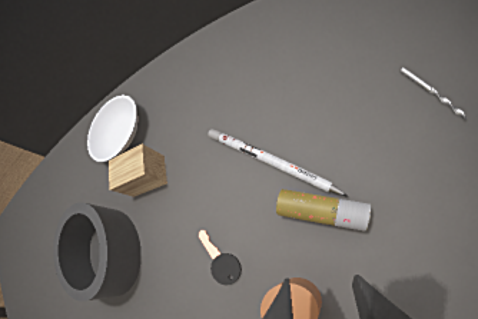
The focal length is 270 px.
Relative to the end effector, the block seen at (x=136, y=170) falls on the left.
Aiming the tool tip at the drill bit without moving forward requires 12.4 cm right and 8.2 cm up.
To reach the roll of tape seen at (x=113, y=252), the hand has to go left.
Horizontally, the pen is offset from the gripper to the left.
To land the fingertips on the cylinder, translate the gripper 0.5 cm left, 4.6 cm down and 2.3 cm forward.
The key is at a depth of 22.5 cm.
